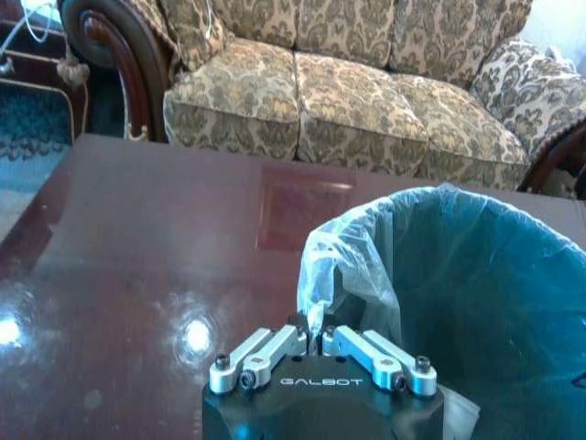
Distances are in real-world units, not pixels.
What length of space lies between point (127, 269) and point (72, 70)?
901mm

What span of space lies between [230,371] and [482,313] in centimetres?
27.0

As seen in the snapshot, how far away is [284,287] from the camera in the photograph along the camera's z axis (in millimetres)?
562

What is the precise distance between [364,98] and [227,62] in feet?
1.97

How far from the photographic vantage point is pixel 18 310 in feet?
1.46

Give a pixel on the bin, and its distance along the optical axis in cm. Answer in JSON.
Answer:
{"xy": [468, 284], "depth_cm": 30.3}

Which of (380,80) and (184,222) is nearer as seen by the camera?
(184,222)

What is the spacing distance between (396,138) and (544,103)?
75.6 cm

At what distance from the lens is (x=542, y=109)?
1.35m

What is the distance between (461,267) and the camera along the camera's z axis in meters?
0.30

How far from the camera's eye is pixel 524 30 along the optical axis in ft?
6.42

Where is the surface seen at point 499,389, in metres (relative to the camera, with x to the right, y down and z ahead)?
(0.205, 0.127, 0.297)

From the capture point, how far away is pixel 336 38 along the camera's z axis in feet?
5.13

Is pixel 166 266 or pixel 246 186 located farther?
pixel 246 186

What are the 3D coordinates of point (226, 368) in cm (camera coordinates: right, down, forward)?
(-3.5, 5.5, 14.9)

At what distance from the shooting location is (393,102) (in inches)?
52.69

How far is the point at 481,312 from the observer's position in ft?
0.99
